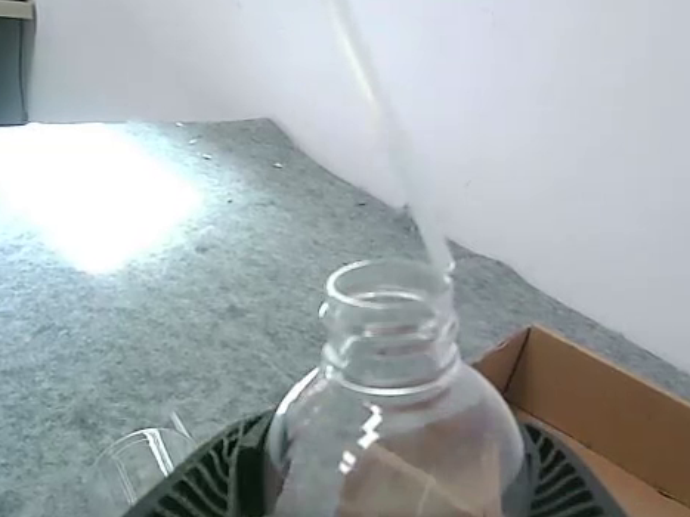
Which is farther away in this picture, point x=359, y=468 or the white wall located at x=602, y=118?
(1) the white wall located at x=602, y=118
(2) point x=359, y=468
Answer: 1
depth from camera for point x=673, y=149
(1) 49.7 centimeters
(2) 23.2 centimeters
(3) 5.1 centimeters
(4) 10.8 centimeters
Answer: 1
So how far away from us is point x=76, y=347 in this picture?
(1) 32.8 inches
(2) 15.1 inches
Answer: 2
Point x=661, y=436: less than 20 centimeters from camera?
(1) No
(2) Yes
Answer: 1
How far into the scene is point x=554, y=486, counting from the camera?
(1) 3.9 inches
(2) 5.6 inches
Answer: 1
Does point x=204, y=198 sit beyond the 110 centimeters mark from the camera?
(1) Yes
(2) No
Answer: 2
